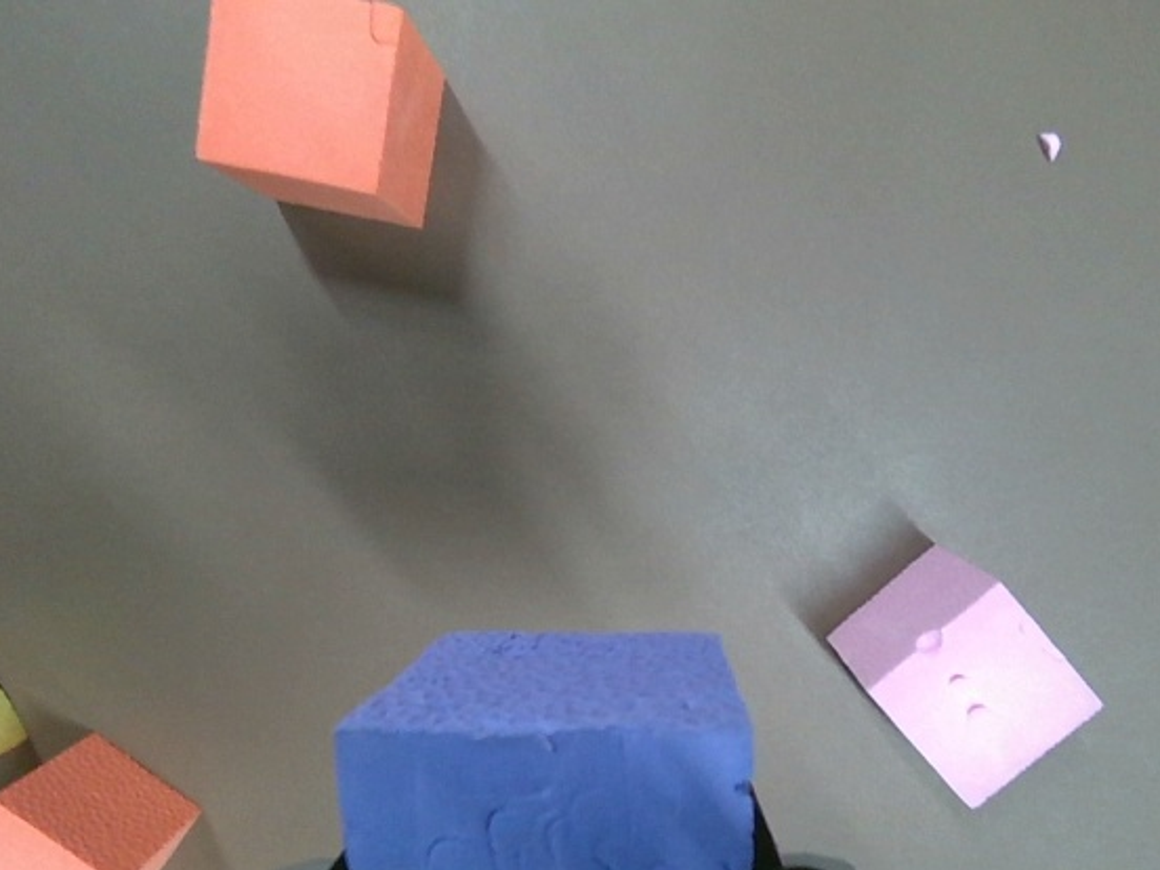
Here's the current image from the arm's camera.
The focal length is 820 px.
**To bring the red block @ (320, 89) to the pink block @ (946, 650), should the robot move it toward the left or the right side of the image?
A: right
B: left**
A

**The purple block @ (545, 789) doesn't move. Which way, right or left, does the red block @ (320, 89) need to travel in the image to reach it?
A: left
B: right**
B

**Is the pink block @ (946, 650) skinnier than 19 cm?
A: No
B: Yes**
B

